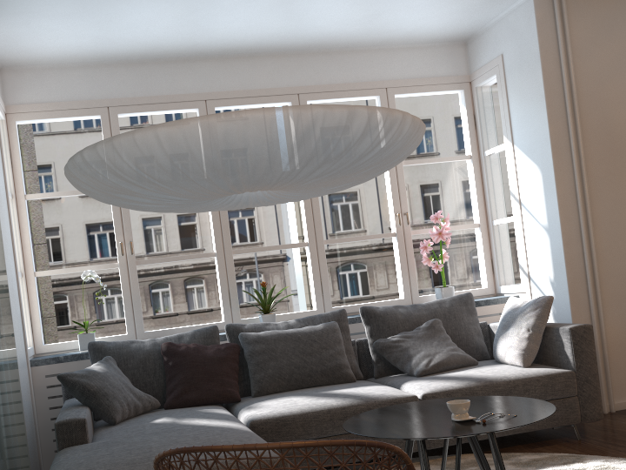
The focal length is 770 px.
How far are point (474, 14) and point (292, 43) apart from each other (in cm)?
127

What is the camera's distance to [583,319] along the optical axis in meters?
5.12

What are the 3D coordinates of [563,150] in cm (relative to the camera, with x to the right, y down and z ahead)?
(164, -55, 519)

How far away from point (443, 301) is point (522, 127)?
1330 mm

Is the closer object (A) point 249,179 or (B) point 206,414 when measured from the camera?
(A) point 249,179

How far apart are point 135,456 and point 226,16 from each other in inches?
114

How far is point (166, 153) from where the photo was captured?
2.56m

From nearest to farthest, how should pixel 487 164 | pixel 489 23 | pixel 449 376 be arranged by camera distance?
pixel 449 376, pixel 489 23, pixel 487 164

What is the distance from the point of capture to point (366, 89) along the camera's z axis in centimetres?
590

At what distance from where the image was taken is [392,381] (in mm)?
4687

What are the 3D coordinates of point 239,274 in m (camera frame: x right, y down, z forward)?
(-5.68, 3.06, 59.15)

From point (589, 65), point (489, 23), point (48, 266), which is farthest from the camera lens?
point (48, 266)

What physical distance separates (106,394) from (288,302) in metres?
54.4

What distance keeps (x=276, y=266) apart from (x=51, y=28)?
54.3 metres

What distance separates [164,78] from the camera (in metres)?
5.51

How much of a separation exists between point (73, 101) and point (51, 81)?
20 cm

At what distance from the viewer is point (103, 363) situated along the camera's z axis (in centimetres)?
444

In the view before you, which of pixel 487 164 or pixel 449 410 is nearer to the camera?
pixel 449 410

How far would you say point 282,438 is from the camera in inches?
155

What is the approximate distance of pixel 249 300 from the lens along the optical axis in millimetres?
58834

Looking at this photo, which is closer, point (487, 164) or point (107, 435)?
point (107, 435)

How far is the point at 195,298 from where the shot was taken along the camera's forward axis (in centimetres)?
5937

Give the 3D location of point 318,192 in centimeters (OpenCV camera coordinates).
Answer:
(2, -18, 327)
